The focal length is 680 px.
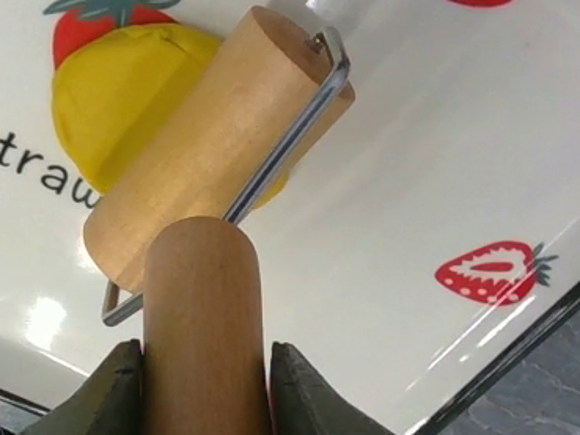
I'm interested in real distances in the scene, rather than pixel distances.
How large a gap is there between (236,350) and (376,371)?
0.625 ft

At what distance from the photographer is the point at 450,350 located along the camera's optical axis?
0.298m

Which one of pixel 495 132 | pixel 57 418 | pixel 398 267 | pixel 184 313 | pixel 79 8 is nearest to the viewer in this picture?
pixel 57 418

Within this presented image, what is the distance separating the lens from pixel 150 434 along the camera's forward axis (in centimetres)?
11.0

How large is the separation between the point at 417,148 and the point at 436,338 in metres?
0.090

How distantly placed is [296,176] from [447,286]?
81 millimetres

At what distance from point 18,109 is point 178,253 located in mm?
124

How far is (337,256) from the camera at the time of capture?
0.272m

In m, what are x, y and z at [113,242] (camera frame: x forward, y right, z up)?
(0.207, -0.055, -0.008)

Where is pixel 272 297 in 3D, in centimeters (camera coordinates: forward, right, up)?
(27.9, -0.8, -3.3)

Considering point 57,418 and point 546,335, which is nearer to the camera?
point 57,418

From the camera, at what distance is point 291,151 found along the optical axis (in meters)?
0.188

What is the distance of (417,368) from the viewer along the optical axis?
0.304 m

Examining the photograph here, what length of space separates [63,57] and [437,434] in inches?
8.90

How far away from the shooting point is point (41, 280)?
266mm

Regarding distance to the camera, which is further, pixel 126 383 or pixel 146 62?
pixel 146 62

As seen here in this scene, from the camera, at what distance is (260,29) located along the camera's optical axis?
7.05 inches

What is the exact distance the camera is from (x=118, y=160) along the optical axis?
0.778 feet

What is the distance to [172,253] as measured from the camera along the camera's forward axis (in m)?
0.141

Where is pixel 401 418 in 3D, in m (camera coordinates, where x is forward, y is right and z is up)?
(0.312, 0.051, -0.093)

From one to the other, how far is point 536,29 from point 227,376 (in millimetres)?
172

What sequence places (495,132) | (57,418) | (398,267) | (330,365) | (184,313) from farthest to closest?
(330,365) → (398,267) → (495,132) → (184,313) → (57,418)

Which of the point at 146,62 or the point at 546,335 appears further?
the point at 546,335
